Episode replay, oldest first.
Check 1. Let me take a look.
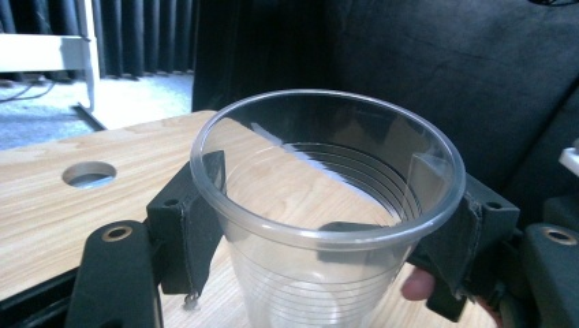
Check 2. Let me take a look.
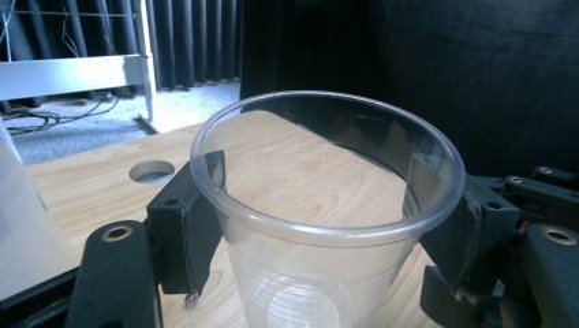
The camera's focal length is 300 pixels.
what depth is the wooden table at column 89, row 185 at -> 314 millimeters
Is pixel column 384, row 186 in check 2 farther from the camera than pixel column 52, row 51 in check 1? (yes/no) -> no
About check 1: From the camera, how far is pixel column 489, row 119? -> 924 millimeters
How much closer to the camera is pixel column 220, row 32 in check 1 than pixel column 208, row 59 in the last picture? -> 979 millimeters
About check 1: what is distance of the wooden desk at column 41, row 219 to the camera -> 260 millimeters
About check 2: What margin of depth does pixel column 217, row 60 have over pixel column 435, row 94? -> 1278 millimeters
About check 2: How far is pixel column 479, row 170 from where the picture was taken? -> 1040 millimeters
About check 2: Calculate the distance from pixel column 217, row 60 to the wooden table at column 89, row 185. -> 2244 millimeters
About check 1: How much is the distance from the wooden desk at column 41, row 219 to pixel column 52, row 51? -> 1484 millimeters
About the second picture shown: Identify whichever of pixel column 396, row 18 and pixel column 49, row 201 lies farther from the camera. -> pixel column 396, row 18
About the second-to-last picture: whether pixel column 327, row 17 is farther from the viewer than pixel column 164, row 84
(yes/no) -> no
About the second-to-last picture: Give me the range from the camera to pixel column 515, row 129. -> 876 millimeters
